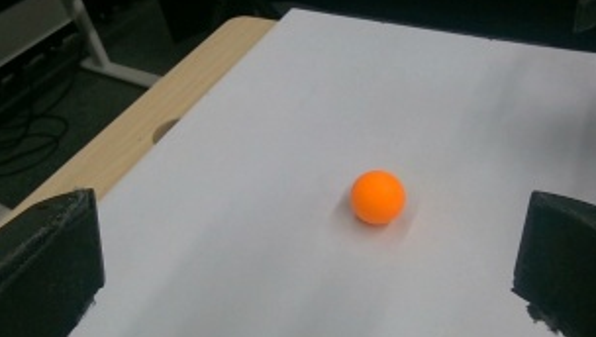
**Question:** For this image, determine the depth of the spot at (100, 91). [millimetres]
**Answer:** about 1669 millimetres

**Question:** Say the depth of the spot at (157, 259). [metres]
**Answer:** about 0.327 metres

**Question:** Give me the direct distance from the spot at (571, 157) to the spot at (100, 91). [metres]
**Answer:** about 1.684 metres

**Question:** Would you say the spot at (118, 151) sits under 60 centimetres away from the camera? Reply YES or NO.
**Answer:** YES

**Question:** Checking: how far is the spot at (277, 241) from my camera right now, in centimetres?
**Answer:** about 33.0 centimetres

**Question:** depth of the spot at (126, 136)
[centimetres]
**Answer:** about 46.4 centimetres

